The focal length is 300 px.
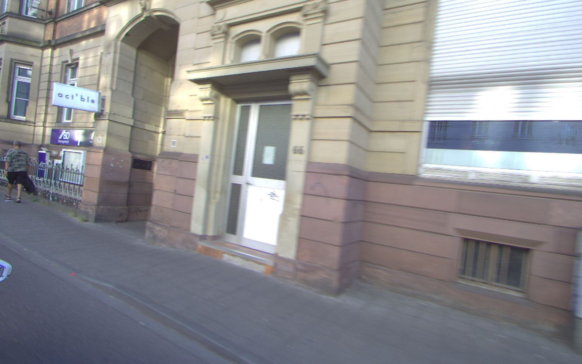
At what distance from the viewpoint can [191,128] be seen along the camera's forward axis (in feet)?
19.6

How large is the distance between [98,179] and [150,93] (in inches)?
108

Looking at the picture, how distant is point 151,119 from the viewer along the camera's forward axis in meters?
8.69

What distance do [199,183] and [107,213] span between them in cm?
368

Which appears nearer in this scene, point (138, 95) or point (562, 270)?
point (562, 270)

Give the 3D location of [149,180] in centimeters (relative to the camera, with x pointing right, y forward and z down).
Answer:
(-418, 876, -28)

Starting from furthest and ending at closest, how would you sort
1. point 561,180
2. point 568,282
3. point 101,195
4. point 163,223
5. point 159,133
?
point 159,133 > point 101,195 > point 163,223 > point 561,180 > point 568,282

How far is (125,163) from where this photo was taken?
8.01 m

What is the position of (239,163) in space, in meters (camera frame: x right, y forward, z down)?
(-1.04, 5.82, -0.50)

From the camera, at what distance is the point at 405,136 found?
475 cm

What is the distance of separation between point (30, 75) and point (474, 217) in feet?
59.4

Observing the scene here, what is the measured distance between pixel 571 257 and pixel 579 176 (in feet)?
3.37

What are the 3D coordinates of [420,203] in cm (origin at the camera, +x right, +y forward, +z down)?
(194, 453, 19)

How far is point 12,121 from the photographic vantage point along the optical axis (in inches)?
452

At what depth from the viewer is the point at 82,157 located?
9.72m

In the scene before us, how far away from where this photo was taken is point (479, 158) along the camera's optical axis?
4.46 m

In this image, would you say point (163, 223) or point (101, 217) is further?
point (101, 217)

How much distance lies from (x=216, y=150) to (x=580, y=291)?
548 cm

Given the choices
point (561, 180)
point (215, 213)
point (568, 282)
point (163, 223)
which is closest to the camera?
point (568, 282)

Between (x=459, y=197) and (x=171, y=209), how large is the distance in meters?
5.17

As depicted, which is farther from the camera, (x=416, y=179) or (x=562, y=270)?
(x=416, y=179)

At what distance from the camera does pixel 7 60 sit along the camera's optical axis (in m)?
11.4

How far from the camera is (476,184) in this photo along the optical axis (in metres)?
4.33
